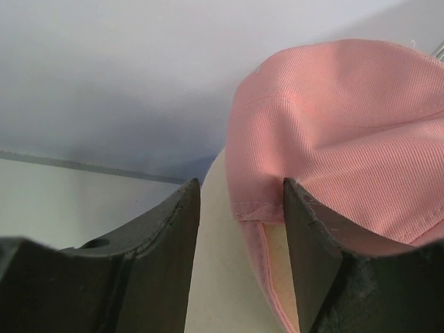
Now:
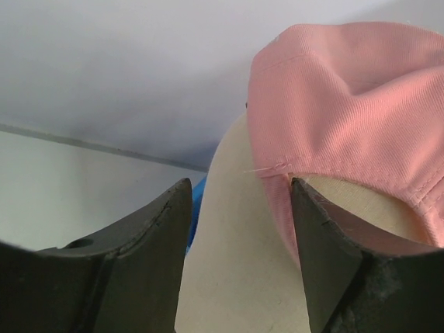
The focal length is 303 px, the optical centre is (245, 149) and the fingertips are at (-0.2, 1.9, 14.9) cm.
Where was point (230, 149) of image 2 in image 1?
[216, 181]
